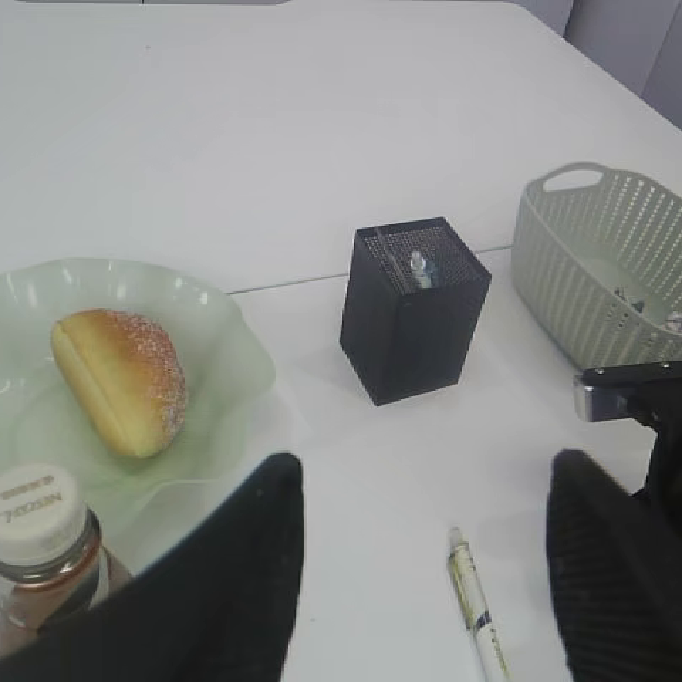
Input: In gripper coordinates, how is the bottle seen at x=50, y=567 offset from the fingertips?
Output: 5.0 inches to the left, 3.7 inches down, 3.6 inches forward.
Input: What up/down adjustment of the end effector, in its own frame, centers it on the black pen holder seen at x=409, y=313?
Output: 3.4 inches down.
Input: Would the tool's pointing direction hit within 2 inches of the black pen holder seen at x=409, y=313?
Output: No.
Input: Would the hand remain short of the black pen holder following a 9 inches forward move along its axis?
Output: Yes.
